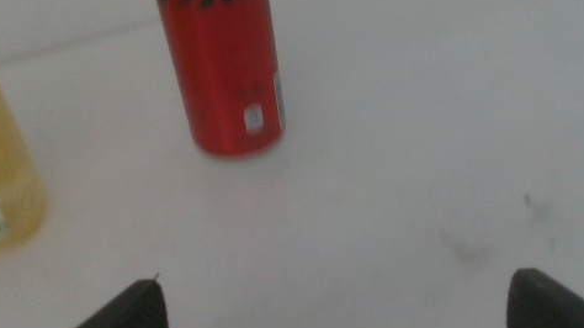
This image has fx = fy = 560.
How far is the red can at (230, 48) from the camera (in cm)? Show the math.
Physical size ≈ 5.2 cm
Endpoints: (172, 57), (274, 43)
Size in the image = √((274 − 172)² + (57 − 43)²) = 103 px
Depth = focal length × physical size / size in the image = 560 × 5.2 / 103 = 28.3 cm
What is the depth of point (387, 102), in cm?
37.0
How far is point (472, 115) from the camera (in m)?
0.353
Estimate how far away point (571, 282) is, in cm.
24.4
